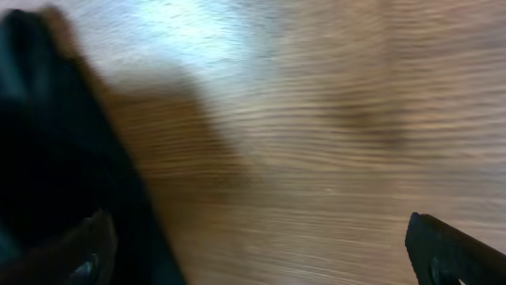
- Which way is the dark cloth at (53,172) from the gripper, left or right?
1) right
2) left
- 2
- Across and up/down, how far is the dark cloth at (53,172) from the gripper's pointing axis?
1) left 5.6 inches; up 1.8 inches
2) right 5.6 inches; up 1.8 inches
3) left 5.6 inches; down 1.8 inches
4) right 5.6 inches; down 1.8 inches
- 3
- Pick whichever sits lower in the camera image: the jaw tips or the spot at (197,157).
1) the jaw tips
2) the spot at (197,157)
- 1
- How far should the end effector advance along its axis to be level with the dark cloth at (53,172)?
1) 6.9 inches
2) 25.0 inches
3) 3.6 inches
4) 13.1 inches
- 3
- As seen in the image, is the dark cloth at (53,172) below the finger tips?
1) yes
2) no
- 2
